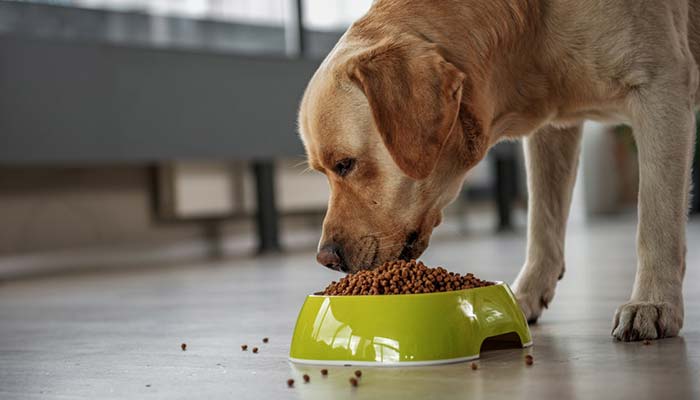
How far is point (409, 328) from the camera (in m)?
1.42
